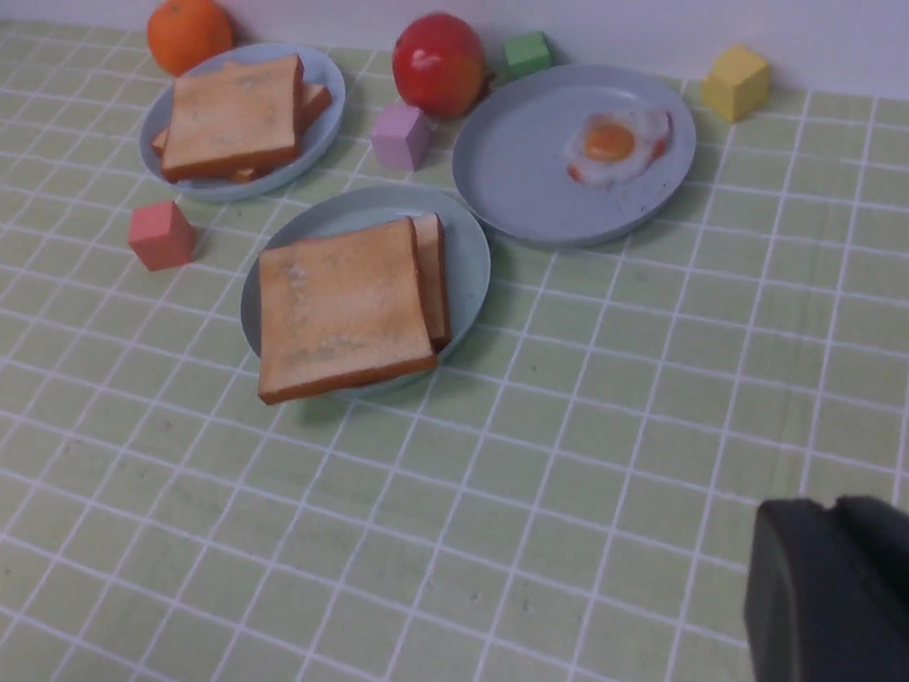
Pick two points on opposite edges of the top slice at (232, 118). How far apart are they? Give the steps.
Actual span ~ 10.7 cm
Opposite edges: (170, 127), (297, 110)
Span in pixels = sqrt((297 - 170)**2 + (127 - 110)**2) = 128 px
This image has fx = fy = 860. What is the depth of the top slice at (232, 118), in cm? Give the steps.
Distance = focal length * actual span / span in pixels = 860 * 10.7 / 128 = 71.9 cm
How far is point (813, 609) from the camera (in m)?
0.087
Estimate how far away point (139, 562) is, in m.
0.543
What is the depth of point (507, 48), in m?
0.718
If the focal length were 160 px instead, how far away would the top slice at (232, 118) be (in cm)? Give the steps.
Distance = focal length * actual span / span in pixels = 160 * 10.7 / 128 = 13.4 cm
